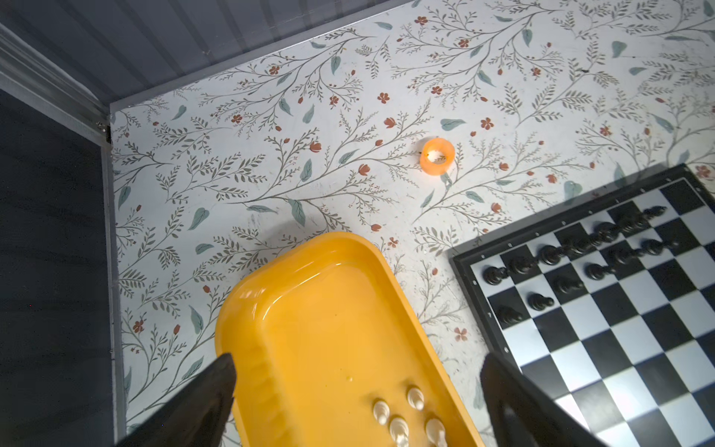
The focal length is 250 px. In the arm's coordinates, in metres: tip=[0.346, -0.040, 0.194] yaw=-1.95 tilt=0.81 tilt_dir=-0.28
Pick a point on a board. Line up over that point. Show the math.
Board: pixel (616, 349)
Spot straight below the gripper: (373, 336)
Gap right in the image ≈ 0.227 m
Gap up in the image ≈ -0.011 m
Image right, in the arm's axes = (cos(yaw), sin(yaw)) = (cos(-1.95), sin(-1.95)) = (-0.370, -0.929)
Image up, in the arm's axes = (-sin(yaw), cos(yaw)) = (0.929, -0.370)
Move = gap right · image right + gap up · image up = 0.227 · (-0.370, -0.929) + (-0.011) · (0.929, -0.370) = (-0.094, -0.207) m
Goal = tip + move = (0.346, -0.040) + (-0.094, -0.207) = (0.252, -0.247) m
Distance to move = √((-0.094)² + (-0.207)²) = 0.227 m
Already lined up (within 0.02 m)? 0.227 ≥ 0.02, so no
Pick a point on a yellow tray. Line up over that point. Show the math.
Yellow tray: pixel (321, 334)
Spot straight below the gripper: (373, 336)
Gap right in the image ≈ -0.056 m
Gap up in the image ≈ 0.002 m
Image right, in the arm's axes = (cos(yaw), sin(yaw)) = (cos(-1.95), sin(-1.95)) = (-0.370, -0.929)
Image up, in the arm's axes = (-sin(yaw), cos(yaw)) = (0.929, -0.370)
Move = gap right · image right + gap up · image up = -0.056 · (-0.370, -0.929) + 0.002 · (0.929, -0.370) = (0.023, 0.051) m
Goal = tip + move = (0.346, -0.040) + (0.023, 0.051) = (0.369, 0.011) m
Distance to move = √(0.023² + 0.051²) = 0.056 m
Already lined up (within 0.02 m)? 0.056 ≥ 0.02, so no
